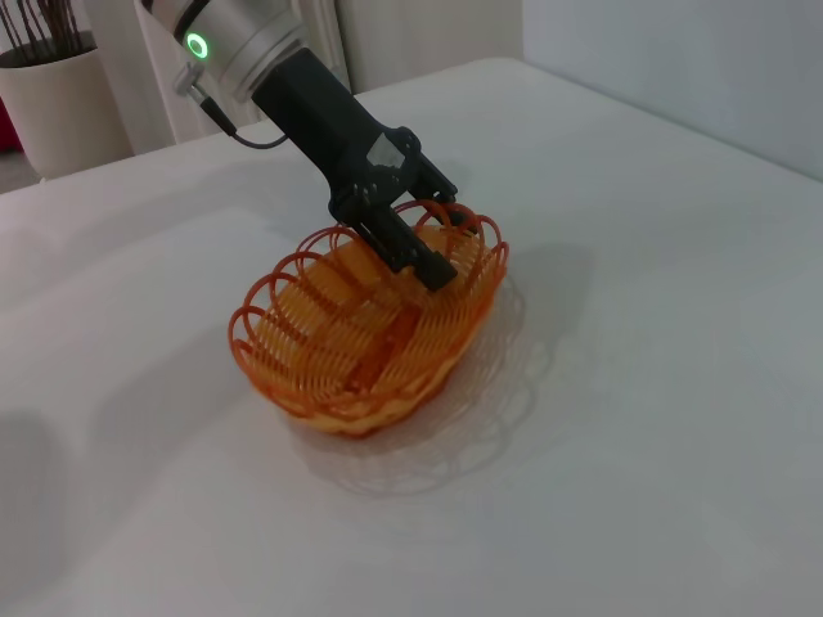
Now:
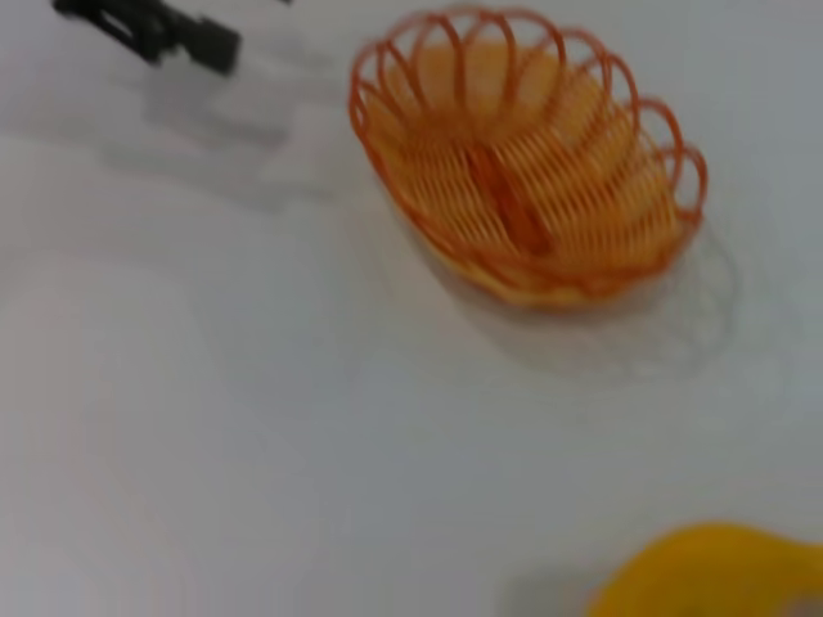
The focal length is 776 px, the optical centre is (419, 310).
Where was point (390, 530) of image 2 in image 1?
out of view
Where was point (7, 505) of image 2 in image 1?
out of view
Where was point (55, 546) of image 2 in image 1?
out of view
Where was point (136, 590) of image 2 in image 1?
out of view
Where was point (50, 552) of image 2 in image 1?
out of view
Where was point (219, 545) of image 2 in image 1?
out of view
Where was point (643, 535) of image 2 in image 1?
out of view
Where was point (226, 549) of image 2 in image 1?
out of view
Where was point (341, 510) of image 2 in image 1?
out of view
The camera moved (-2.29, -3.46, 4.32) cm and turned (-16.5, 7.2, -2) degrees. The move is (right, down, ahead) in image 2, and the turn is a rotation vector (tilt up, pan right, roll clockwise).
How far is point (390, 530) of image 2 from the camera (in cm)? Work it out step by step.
In image 1: out of view, so can't triangulate
Depth ≈ 26.3 cm
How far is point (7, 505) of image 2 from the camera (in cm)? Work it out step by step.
In image 1: out of view, so can't triangulate
Depth ≈ 27.2 cm
